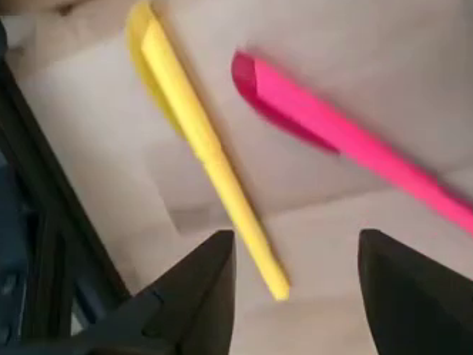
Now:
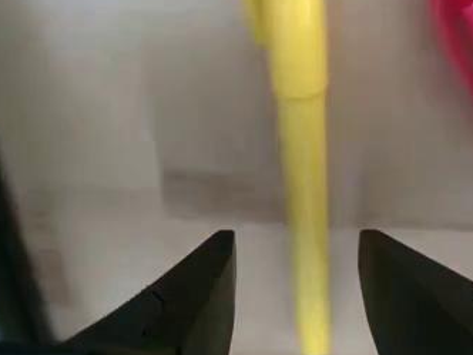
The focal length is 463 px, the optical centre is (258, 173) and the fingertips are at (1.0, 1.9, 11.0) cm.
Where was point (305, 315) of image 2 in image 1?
[265, 274]
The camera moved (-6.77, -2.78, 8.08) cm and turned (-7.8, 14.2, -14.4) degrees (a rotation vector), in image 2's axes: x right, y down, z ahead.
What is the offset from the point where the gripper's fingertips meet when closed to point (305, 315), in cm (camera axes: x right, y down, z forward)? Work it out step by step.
Match in image 1: (265, 274)
Lens distortion: small
Without the rotation = (265, 274) rotated by (7.8, -14.2, 14.4) degrees = (132, 196)
Shift in x = 132 - 305 = -173 px
Pixels from centre = 132 - 258 = -126 px
Depth = (focal length * move right - pixels from centre * move ahead) / shift = (463 * (-6.77) - (-126) * 8.08) / (-173) = (-3134.51 - (-1018.08)) / (-173) = -2116.43 / (-173) = 12.2 cm
Right of the camera = (x - centre x) * depth / focal length = (305 - 258) * 12.2 / 463 = 1.2 cm
Down from the camera = (y - centre y) * depth / focal length = (315 - 173) * 12.2 / 463 = 3.7 cm
From the fingertips = (right, down, depth) - fingertips = (1.2, 3.7, 12.2) - (1.0, 1.9, 11.0) = (0.2, 1.8, 1.2) cm
If I closed now, would that point be between the fingertips? no
